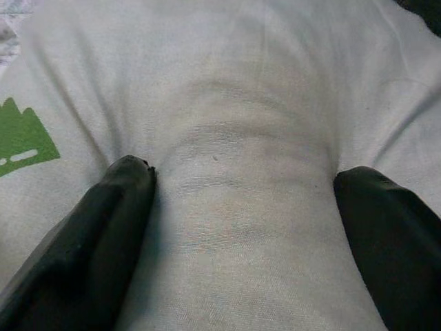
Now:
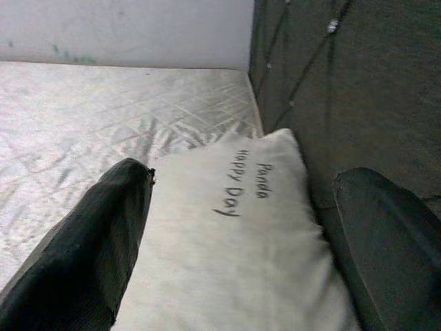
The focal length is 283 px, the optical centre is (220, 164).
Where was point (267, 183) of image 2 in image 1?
out of view
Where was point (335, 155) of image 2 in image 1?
out of view
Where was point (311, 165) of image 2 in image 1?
out of view
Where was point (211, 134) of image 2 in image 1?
out of view
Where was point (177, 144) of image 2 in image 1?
out of view
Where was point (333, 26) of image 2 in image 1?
out of view
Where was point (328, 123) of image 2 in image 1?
out of view
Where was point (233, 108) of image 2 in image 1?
out of view
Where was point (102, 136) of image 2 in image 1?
out of view
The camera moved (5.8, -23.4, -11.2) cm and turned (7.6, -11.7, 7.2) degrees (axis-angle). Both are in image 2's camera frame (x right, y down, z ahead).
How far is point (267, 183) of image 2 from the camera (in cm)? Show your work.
Same point in image 1: out of view, so can't triangulate
Estimated depth ≈ 40.5 cm
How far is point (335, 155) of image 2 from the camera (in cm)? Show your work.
Same point in image 1: out of view, so can't triangulate
Estimated depth ≈ 37.3 cm
